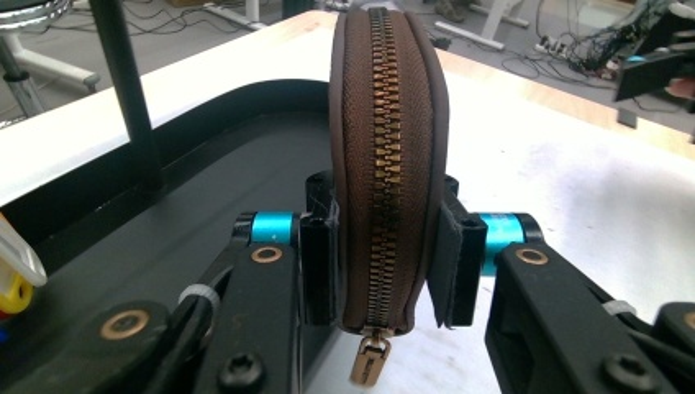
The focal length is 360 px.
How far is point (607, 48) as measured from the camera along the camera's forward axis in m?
2.33

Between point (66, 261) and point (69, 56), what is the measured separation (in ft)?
5.82

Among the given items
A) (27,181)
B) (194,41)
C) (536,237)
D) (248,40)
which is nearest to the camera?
(536,237)

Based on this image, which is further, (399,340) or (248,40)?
(248,40)

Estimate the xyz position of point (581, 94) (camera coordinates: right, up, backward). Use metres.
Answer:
(1.383, 0.596, -2.071)

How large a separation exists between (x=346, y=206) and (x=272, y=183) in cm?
16.0

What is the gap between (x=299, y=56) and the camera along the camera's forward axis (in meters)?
0.40

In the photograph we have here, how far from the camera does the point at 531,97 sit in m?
0.43

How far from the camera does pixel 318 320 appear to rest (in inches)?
3.45

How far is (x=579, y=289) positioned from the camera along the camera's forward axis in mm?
63

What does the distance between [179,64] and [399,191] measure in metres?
0.36

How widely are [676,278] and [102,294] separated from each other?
0.33m

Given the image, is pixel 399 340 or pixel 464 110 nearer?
pixel 399 340

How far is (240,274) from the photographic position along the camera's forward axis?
0.220 ft

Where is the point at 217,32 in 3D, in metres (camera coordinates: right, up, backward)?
(-0.696, 0.884, -1.907)

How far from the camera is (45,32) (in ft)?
5.23

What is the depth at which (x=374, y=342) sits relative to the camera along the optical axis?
102 mm
